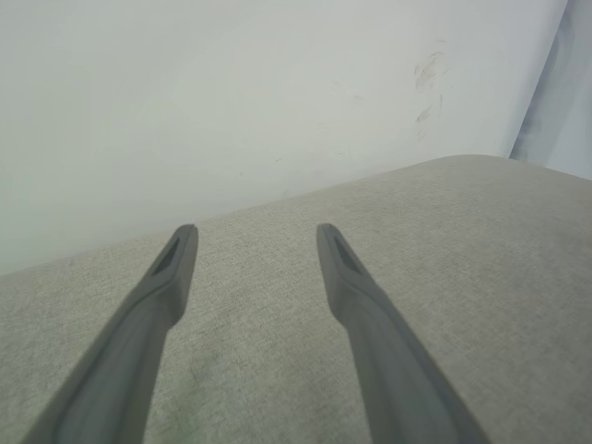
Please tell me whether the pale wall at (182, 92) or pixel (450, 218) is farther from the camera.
the pale wall at (182, 92)
